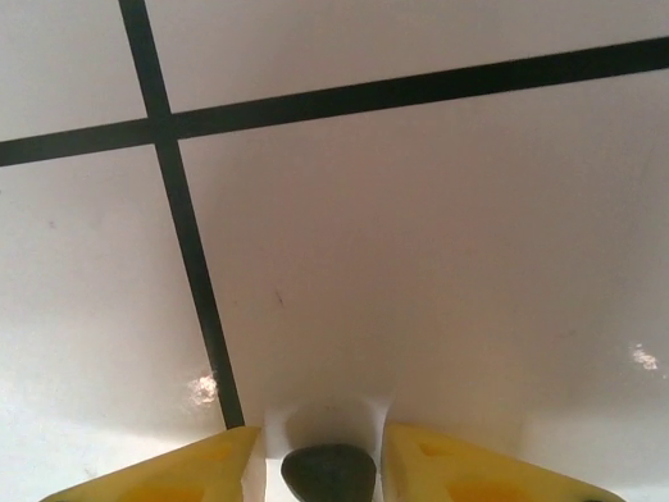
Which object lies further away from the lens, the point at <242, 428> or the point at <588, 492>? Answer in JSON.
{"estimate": "point at <242, 428>"}
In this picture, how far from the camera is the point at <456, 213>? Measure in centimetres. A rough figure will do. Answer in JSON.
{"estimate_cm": 8}
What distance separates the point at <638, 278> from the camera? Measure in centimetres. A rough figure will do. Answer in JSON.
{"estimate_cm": 8}
